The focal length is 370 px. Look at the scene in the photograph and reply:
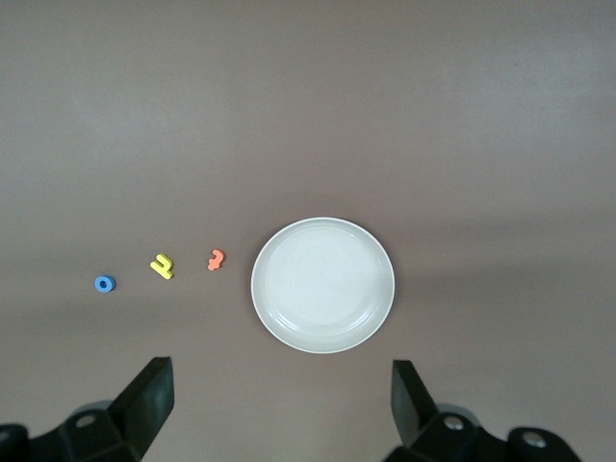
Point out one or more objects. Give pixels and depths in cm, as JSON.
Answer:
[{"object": "beige plate", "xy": [321, 285], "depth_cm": 53.5}]

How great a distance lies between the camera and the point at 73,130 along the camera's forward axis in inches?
19.67

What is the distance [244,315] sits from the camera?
1.806 feet

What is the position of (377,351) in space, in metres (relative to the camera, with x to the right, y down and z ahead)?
(0.101, 0.179, 0.559)

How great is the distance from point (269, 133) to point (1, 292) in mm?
463

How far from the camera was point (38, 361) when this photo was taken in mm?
570

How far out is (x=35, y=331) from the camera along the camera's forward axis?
1.836 feet

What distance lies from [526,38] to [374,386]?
0.526 metres

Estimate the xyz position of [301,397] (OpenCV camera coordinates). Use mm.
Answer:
(-13, 255, 576)

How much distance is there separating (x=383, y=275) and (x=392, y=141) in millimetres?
183

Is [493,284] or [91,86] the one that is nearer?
[91,86]

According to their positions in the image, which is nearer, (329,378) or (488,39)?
(488,39)

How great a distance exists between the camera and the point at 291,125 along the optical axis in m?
0.495

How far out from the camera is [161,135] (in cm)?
50.0

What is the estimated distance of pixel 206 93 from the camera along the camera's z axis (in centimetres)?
48.8

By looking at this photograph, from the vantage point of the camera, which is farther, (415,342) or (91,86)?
(415,342)

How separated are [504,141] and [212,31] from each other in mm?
410

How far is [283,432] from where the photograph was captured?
0.589 metres
